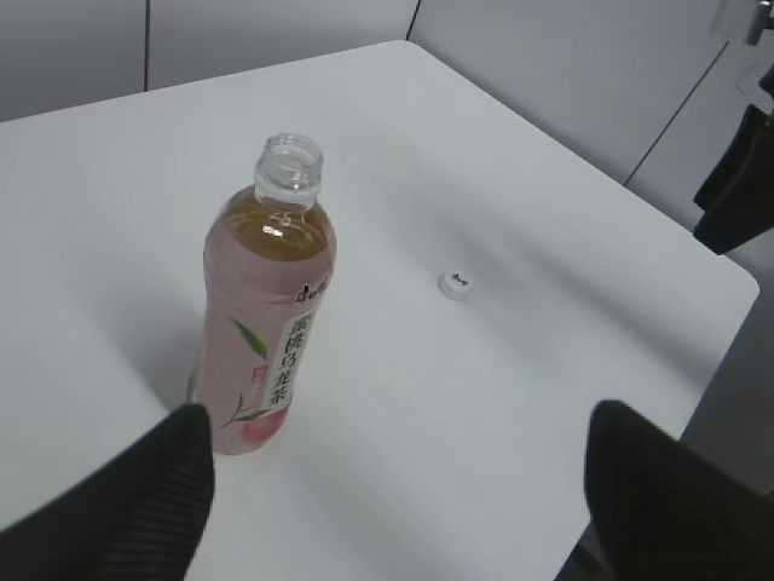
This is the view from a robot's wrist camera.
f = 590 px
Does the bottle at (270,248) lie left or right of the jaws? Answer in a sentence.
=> The bottle at (270,248) is positioned to the gripper's left.
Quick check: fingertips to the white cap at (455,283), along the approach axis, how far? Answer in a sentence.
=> Measured along the approach axis, the fingertips are short of the white cap at (455,283) by 40.5 centimeters.
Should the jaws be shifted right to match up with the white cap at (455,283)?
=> Yep
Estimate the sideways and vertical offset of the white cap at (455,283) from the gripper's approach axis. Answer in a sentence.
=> The in-plane displacement from the gripper axis to the white cap at (455,283) amounts to 5.7 centimeters right and 13.1 centimeters down.
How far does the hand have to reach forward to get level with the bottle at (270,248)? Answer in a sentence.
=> Along where the gripper points, the separation between its tips and the bottle at (270,248) is 15.3 centimeters.
